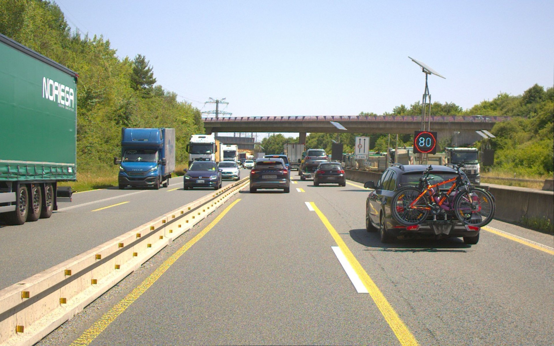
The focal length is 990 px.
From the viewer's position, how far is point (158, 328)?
8.88m

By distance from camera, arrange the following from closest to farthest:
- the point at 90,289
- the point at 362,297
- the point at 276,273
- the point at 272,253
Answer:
the point at 90,289 → the point at 362,297 → the point at 276,273 → the point at 272,253

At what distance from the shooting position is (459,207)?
1631cm

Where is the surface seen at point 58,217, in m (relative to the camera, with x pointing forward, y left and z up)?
(24.88, 5.46, -1.20)

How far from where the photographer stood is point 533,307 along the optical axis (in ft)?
34.2

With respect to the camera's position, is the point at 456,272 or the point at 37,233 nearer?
the point at 456,272

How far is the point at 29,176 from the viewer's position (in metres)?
22.0

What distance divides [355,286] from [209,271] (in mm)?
2412

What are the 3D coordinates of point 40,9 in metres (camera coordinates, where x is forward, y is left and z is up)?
(75.93, 18.05, 12.23)

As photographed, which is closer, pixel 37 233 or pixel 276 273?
pixel 276 273

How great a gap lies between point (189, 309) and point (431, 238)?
705 cm

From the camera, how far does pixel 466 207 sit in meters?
16.3

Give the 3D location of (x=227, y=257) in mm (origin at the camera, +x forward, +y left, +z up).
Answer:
(15303, 744, -1348)

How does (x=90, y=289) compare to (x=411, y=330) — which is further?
(x=90, y=289)

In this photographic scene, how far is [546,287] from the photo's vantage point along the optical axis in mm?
12117

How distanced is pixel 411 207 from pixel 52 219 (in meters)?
11.0

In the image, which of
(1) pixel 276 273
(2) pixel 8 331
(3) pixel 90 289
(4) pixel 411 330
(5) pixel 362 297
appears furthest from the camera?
(1) pixel 276 273

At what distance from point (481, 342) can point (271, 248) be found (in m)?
8.50

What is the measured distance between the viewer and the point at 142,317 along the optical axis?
950cm

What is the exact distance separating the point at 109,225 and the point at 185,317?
12.6 m

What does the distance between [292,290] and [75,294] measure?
2914mm

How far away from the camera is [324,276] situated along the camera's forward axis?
1290 centimetres

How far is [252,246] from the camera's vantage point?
55.9 feet
